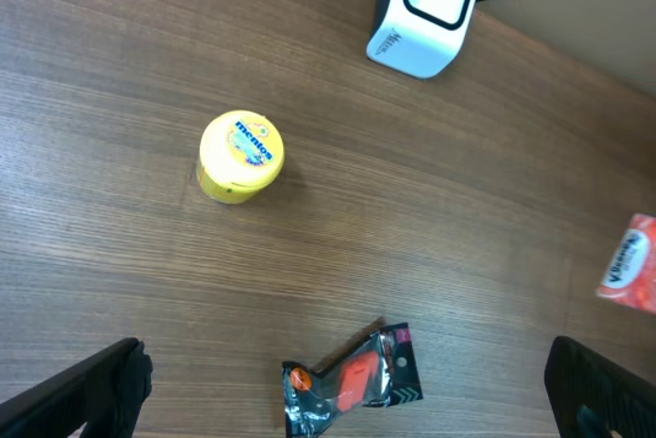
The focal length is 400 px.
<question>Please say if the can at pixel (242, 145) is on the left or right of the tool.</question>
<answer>Left, judging by the image.</answer>
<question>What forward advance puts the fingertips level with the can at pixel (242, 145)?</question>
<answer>Still 18.9 cm.</answer>
